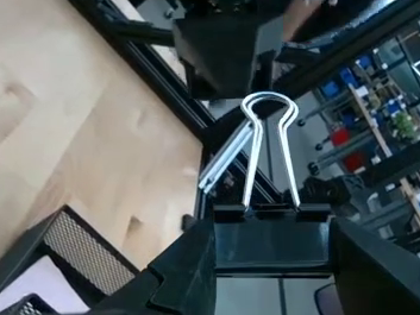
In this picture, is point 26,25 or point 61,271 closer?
point 61,271

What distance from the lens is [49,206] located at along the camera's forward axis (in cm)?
33.8

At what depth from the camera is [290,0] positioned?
8.36 inches

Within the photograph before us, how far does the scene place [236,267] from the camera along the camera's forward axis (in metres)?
0.09

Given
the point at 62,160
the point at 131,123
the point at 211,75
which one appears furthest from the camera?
the point at 131,123

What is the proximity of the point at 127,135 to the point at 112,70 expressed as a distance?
10.8 cm

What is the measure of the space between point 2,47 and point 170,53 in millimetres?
375

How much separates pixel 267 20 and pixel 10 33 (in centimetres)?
32.0

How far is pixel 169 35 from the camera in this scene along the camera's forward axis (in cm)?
56.1

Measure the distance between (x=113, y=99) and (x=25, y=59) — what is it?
120 mm

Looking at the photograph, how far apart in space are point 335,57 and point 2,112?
432 mm

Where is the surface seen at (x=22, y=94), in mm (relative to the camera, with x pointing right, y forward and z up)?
(-178, 380, 60)

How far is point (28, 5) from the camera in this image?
460 millimetres

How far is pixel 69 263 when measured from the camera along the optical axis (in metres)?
0.31

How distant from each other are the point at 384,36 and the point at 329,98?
16.725 ft

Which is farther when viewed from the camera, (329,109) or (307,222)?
(329,109)

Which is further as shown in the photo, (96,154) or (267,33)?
(96,154)

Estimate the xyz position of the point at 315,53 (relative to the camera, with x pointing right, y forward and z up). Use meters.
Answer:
(0.158, 0.562, 0.155)

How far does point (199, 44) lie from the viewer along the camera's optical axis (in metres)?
0.18

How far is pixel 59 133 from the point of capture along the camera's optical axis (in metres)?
0.39

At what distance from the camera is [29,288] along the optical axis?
275 millimetres

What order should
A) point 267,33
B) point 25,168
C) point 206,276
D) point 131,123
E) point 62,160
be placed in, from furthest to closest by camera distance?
1. point 131,123
2. point 62,160
3. point 25,168
4. point 267,33
5. point 206,276

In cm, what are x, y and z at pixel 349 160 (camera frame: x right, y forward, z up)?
(169.9, 457.1, -2.9)
